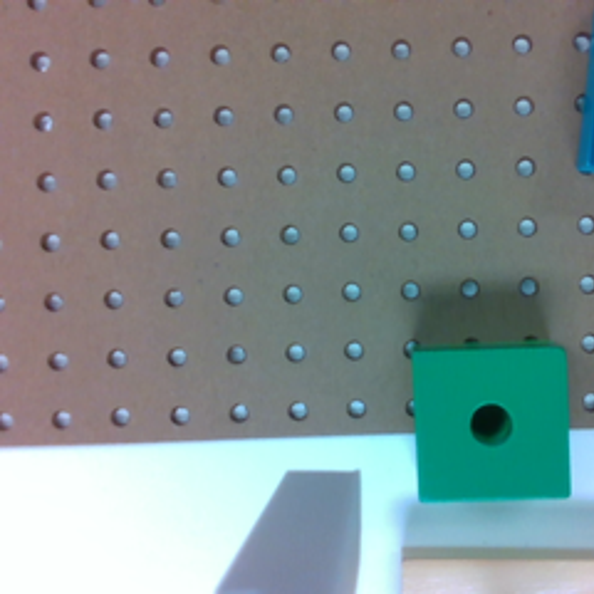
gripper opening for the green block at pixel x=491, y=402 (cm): 5.7
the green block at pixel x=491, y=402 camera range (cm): 28.8
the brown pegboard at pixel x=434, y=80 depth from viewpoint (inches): 12.3
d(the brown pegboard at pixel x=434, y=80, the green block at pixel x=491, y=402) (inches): 5.2
